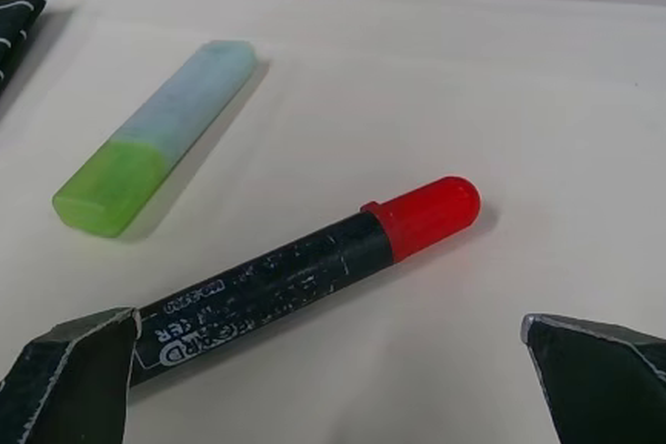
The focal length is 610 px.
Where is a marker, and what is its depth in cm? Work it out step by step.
Pixel: (303, 275)
Edges: (285, 246), (311, 303)
Size in pixels = √((311 − 285)² + (303 − 246)²) = 63 px
Actual size ≈ 1.9 cm
Depth = focal length × actual size ÷ size in pixels = 610 × 1.9 ÷ 63 = 18.4 cm
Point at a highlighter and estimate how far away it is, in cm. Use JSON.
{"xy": [151, 140], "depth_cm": 23.1}
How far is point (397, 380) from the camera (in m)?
0.16
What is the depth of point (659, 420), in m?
0.07
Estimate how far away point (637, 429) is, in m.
0.07
